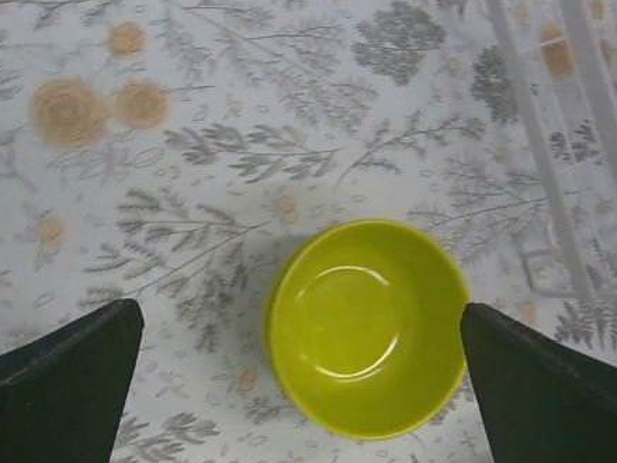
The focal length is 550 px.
- distance from the lime-green bowl near [364, 328] to the surface at [132, 221]: 0.150 meters
- the lime-green bowl near [364, 328] z-depth: 0.327 meters
- depth separation the surface at [395, 283] to the surface at [456, 241]: 0.065 meters
- Euclidean the surface at [11, 34]–the surface at [456, 241]: 0.305 meters
- the surface at [203, 61] depth estimate: 0.338 meters
